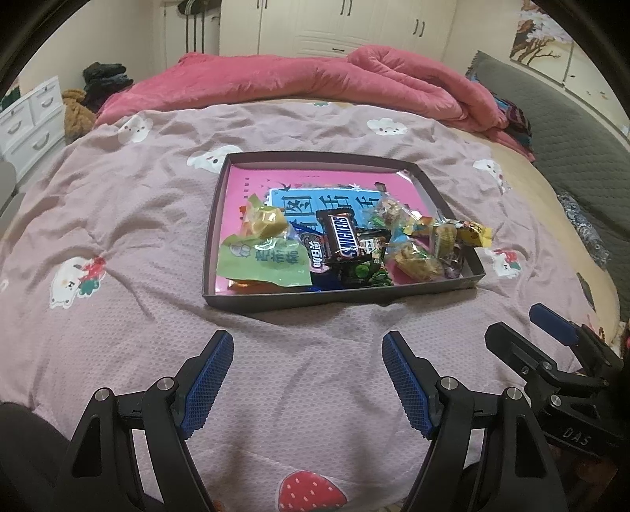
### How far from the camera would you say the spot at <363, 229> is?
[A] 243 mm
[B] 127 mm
[A]

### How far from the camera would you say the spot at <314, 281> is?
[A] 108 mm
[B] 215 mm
[B]

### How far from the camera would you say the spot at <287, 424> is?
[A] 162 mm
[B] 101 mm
[A]

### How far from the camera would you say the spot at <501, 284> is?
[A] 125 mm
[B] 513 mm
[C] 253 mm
[C]

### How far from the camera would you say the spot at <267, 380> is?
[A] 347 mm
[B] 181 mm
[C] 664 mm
[B]

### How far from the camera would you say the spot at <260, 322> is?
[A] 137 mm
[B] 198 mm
[B]

